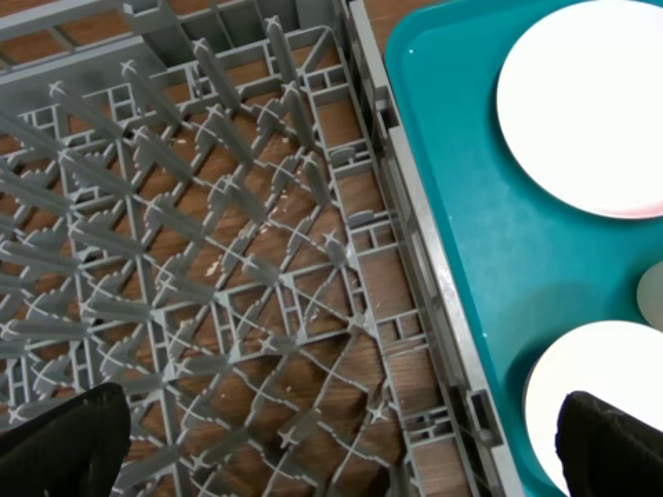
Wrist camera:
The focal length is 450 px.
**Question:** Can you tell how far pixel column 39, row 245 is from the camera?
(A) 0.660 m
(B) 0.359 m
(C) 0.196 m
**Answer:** B

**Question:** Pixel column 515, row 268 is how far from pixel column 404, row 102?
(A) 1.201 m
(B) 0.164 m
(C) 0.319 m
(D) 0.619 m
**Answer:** B

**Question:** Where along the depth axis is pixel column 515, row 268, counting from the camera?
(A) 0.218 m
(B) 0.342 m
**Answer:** B

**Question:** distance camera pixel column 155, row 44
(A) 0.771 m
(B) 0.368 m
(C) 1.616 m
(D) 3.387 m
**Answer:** B

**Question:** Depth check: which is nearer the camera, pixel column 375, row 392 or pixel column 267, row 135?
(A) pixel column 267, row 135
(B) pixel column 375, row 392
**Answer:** B

